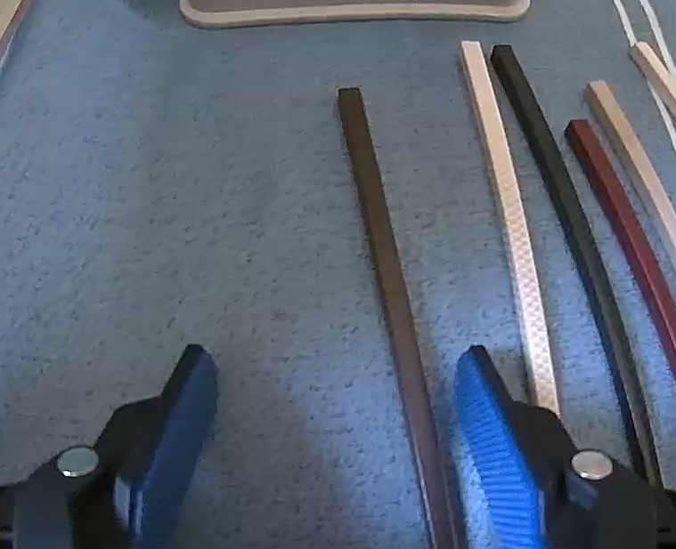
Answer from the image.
The point at 137,383 lies at roughly 12.2 centimeters from the camera.
Checking the point at 192,367 against the point at 544,149, the farther from the camera turns out to be the point at 544,149.
The additional distance from the camera to the point at 319,235, beyond the point at 451,492, is 2.8 centimeters.
From the lens, the point at 187,194 is about 14.5 centimeters away.
From the viewpoint of this photo, the point at 289,273 is 13.6 centimeters away.
Going straight from the point at 137,383 to the point at 451,492 covers 7.6 centimeters.
A string stretched from the point at 289,273 to the point at 187,194 would measure 3.7 centimeters.
Between the point at 319,235 and the point at 192,367, the distance is 5.1 centimeters.
